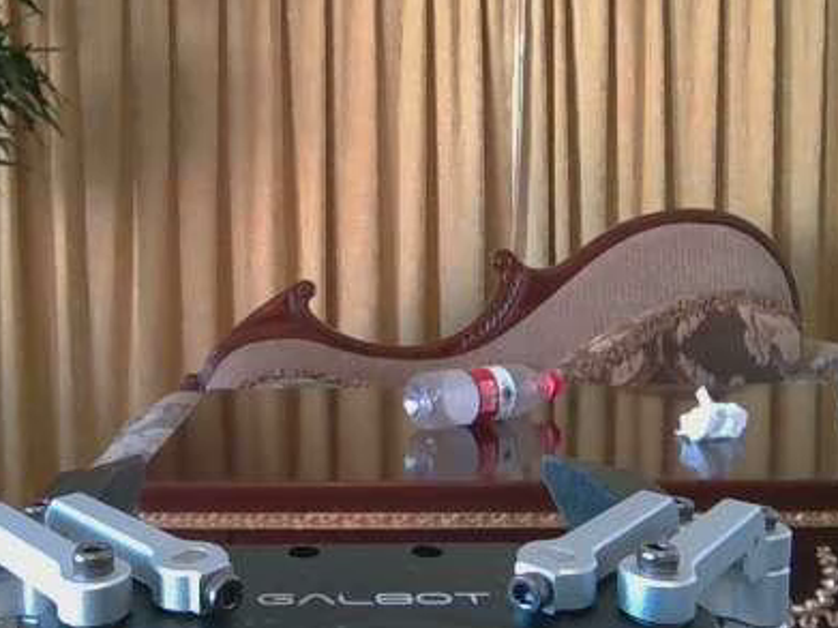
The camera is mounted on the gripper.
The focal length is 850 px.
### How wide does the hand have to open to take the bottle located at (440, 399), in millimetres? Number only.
56

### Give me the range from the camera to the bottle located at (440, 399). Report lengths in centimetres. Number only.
91.5

